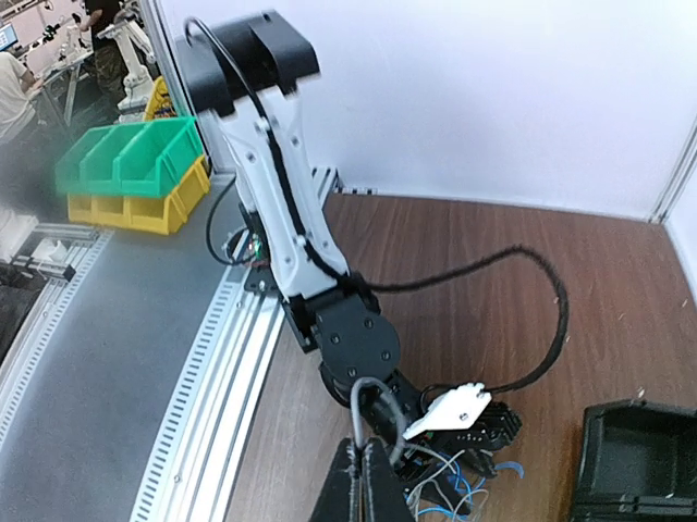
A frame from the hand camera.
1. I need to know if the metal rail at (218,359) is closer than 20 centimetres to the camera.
No
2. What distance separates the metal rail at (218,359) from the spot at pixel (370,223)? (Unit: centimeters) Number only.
33.6
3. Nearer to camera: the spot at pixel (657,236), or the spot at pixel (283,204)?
spot at pixel (283,204)
